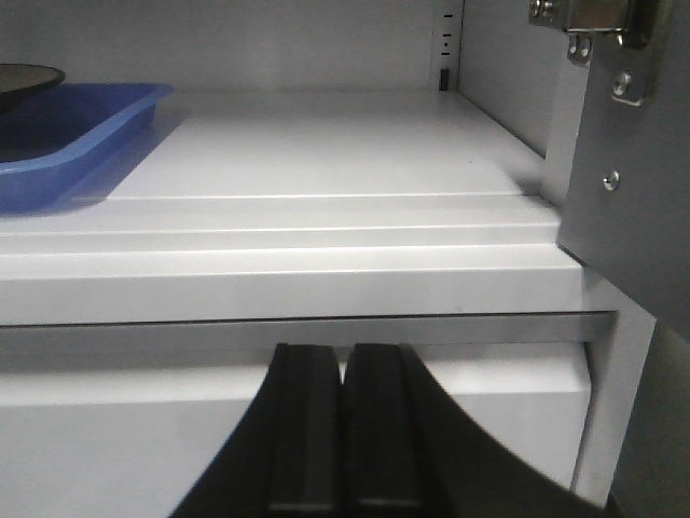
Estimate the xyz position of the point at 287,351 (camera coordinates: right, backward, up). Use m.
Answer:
(-0.011, -0.107, -0.022)

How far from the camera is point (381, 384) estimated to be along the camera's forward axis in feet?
0.310

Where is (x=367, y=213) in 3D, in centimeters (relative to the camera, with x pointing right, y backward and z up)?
(1.2, -28.1, 1.5)

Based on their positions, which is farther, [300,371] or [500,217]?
[500,217]

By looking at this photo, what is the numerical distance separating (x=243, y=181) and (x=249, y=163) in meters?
0.039

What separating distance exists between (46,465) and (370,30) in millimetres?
506

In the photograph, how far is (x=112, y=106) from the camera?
470mm

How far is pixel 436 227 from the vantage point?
0.856ft

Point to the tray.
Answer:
(65,146)

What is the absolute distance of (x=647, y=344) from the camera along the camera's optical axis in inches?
9.92

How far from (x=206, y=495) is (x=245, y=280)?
0.163 metres

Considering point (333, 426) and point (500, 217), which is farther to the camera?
point (500, 217)

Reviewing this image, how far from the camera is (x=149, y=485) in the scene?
0.905 feet

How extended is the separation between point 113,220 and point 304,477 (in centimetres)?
23.2

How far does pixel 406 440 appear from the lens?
0.081 m

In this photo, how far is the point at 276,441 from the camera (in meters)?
0.080

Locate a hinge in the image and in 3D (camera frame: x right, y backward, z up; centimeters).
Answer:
[628, 86], at (10.4, -19.7, 5.7)

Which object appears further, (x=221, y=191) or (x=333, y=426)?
(x=221, y=191)

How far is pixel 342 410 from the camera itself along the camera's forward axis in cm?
9.1
